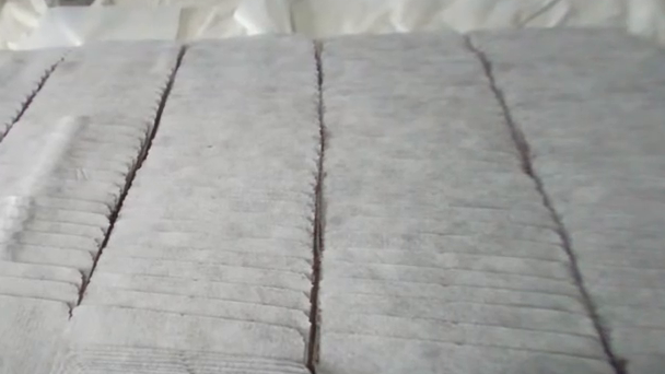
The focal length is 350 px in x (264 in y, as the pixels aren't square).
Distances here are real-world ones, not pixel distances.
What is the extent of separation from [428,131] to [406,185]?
0.090m

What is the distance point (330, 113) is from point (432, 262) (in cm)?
22.2

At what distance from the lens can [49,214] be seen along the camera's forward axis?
23.9 centimetres

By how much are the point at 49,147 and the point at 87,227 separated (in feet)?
0.462

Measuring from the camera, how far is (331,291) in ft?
0.804

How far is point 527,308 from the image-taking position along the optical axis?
0.874ft

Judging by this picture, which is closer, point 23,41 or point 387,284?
point 387,284

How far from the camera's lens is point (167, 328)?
0.626 ft

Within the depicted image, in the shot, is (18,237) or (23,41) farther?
(23,41)

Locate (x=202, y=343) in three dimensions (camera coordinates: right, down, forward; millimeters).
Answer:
(-72, 127, 190)

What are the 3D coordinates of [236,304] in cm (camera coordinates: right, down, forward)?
(-5.6, 10.1, 21.8)

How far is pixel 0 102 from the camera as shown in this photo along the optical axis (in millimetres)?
359

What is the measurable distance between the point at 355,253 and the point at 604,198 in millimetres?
196

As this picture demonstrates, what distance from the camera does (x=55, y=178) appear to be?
0.274 m

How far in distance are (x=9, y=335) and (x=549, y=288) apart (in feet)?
1.197

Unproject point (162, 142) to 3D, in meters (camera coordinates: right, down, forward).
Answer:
(-0.159, -0.065, 0.341)

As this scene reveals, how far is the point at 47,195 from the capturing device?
0.830ft

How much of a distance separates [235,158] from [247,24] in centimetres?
34.1

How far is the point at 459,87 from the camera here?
1.531 ft

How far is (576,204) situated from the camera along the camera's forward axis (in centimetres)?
35.6
